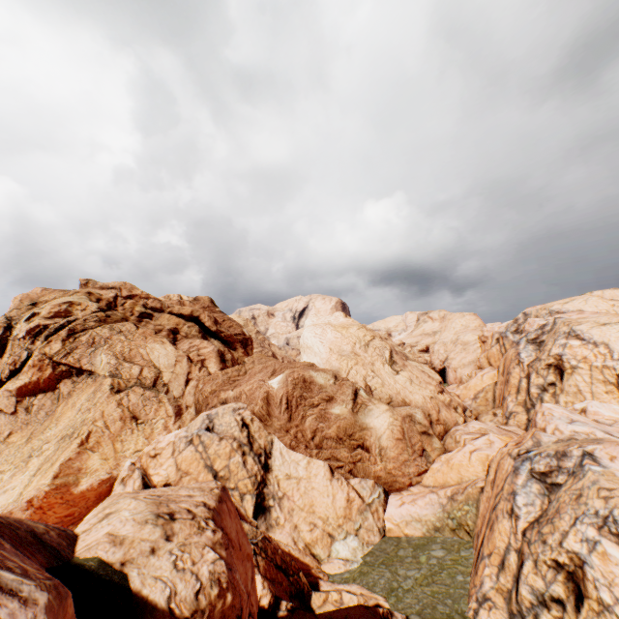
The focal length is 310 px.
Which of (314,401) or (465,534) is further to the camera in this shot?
(314,401)

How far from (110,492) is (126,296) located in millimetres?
23797

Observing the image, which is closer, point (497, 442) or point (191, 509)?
point (191, 509)

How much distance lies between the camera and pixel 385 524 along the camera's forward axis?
2456 cm

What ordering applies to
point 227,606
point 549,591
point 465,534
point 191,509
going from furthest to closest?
point 465,534 → point 549,591 → point 191,509 → point 227,606

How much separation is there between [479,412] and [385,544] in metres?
31.7

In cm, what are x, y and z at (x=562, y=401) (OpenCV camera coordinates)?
(2528, 923, 3094)

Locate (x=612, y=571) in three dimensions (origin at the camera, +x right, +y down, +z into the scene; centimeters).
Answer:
(1044, 901, 1066)

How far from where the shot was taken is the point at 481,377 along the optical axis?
178 feet

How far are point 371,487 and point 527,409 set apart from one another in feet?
67.5

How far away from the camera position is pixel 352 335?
39.4 meters

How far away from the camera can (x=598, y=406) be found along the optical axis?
22.2 m

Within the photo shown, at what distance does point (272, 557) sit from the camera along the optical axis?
53.1 feet

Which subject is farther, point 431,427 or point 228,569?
point 431,427

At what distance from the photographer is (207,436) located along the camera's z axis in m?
26.1

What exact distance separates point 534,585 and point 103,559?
52.9 feet

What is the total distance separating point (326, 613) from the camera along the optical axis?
14.5 meters

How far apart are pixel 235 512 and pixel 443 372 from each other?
72.4m

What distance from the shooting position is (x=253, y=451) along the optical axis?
87.2ft

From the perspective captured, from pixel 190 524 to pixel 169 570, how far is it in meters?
1.44

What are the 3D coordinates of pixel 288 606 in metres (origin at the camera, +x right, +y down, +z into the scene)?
(-0.95, 13.55, 14.10)

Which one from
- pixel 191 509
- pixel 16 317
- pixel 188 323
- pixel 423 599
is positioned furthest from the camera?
pixel 188 323

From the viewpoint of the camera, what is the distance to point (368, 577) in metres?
19.0
